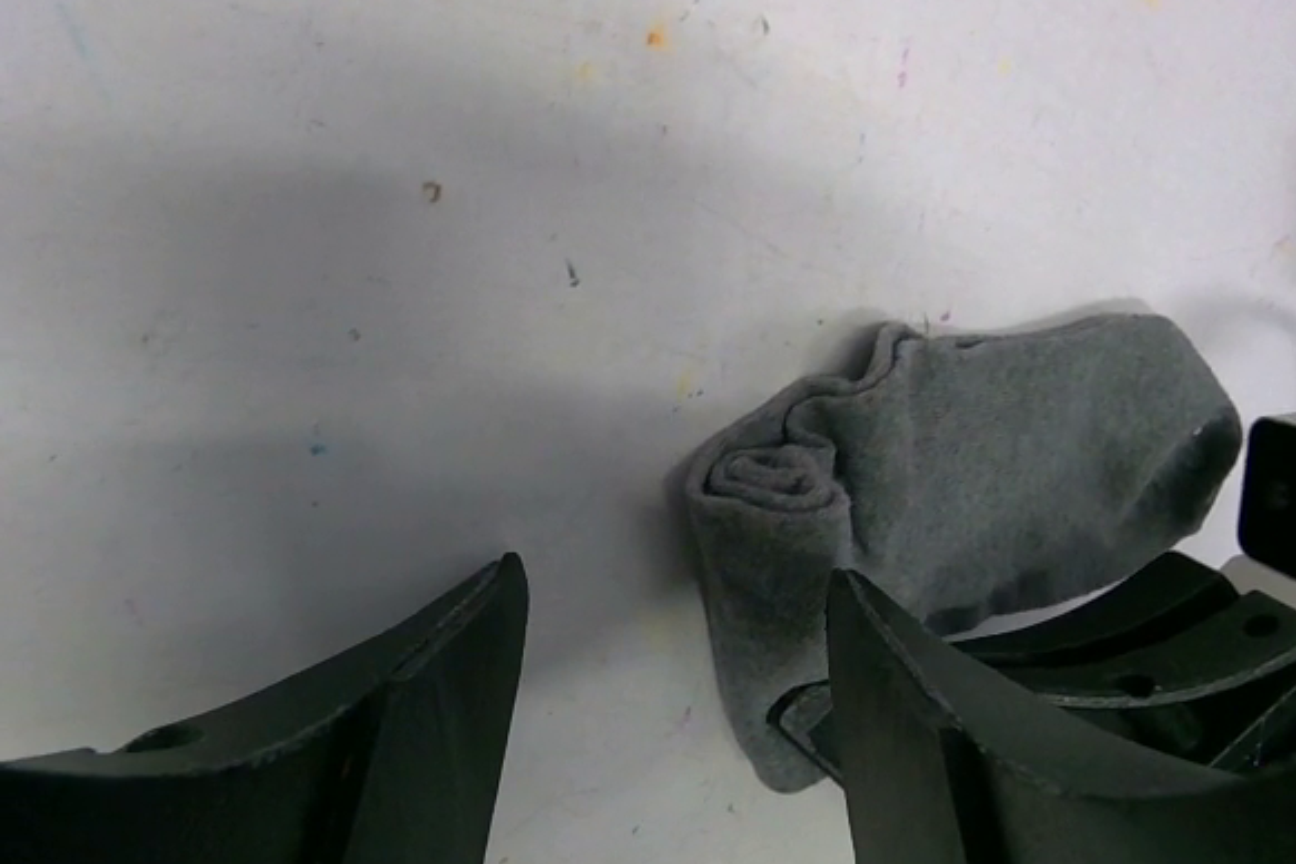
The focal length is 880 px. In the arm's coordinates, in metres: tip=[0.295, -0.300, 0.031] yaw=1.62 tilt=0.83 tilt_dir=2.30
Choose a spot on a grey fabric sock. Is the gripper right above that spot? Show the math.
Grey fabric sock: at (1007, 473)
Spot straight below the gripper: (607, 540)
Error right in the picture: about 0.111 m
Error up in the picture: about -0.009 m, after correcting for the viewing angle (in raw pixels, the point is above the landing spot)
Picture right, in the arm's axes = (cos(yaw), sin(yaw)) = (cos(1.62), sin(1.62)) = (-0.049, 0.999)
Picture up, in the arm's axes = (-sin(yaw), cos(yaw)) = (-0.999, -0.049)
Move = error right * picture right + error up * picture up = 0.111 * (-0.049, 0.999) + (-0.009) * (-0.999, -0.049) = (0.004, 0.111) m
Target = tip + move = (0.295, -0.300) + (0.004, 0.111) = (0.299, -0.189) m
Distance to move = sqrt(0.004^2 + 0.111^2) = 0.111 m
Lined up (within 0.02 m)? 0.111 >= 0.02, so no
